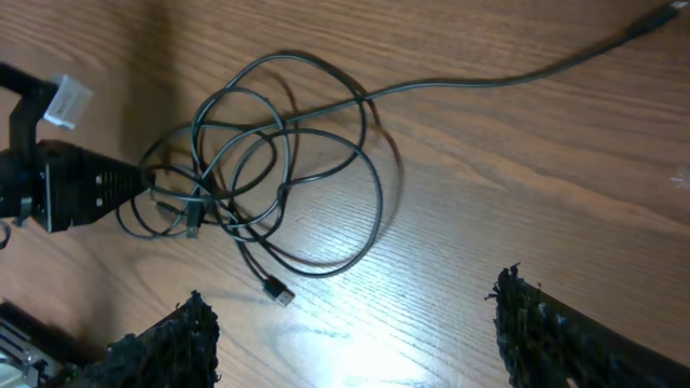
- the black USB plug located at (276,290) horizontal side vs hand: left
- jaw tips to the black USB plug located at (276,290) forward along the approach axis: 0.215 metres
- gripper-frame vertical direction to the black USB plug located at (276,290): down
